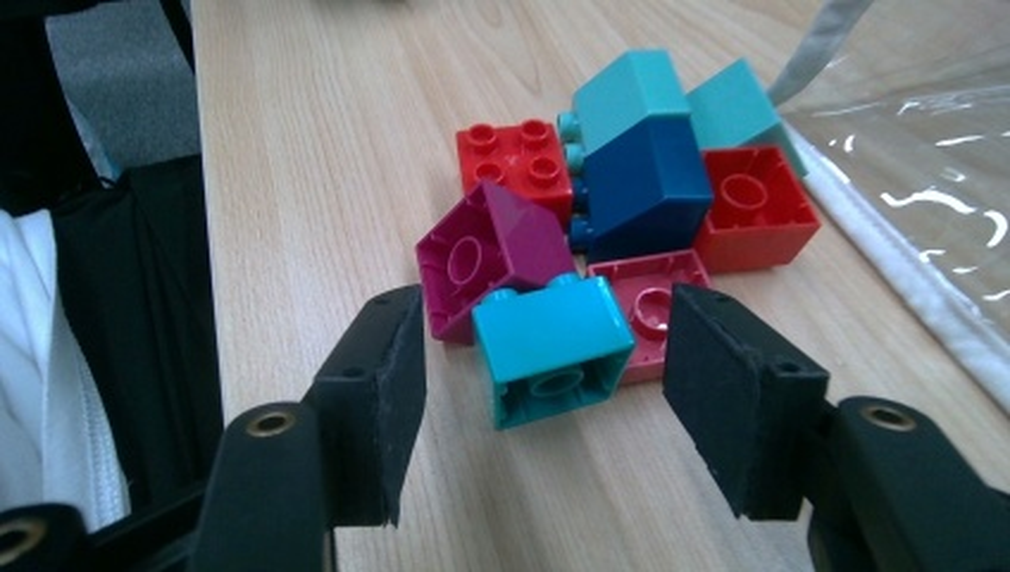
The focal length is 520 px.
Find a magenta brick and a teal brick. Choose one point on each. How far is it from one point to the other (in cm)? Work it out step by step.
Magenta brick: pixel (484, 253), depth: about 12.8 cm
Teal brick: pixel (553, 346), depth: about 11.0 cm
Difference in the image plane: about 2.6 cm
Depth difference = 12.8 - 11.0 = 1.8 cm
Distance = sqrt(difference in the image plane^2 + depth difference^2) = sqrt(2.6^2 + 1.8^2) = 3.2 cm
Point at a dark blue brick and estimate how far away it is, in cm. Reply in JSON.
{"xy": [637, 179], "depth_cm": 14.3}
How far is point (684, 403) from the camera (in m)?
0.09
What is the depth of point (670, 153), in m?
0.14
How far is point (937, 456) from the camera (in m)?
0.06
